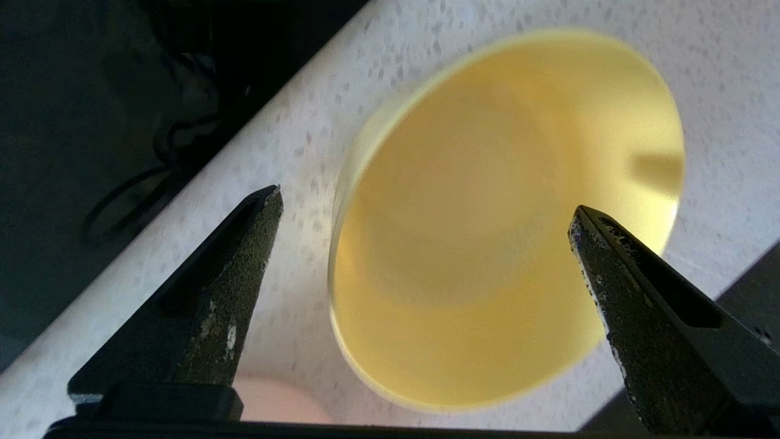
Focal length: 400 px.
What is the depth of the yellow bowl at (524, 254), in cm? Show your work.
Physical span ≈ 12.3 cm
Edge pixels: (427, 82), (583, 357)
Span in pixels = sqrt((583 - 427)^2 + (357 - 82)^2) = 316 px
Distance from the camera = focal length * physical span / span in pixels = 400 * 12.3 / 316 = 15.6 cm
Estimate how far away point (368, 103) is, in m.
0.141
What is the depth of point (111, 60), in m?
0.106
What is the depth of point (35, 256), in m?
0.116
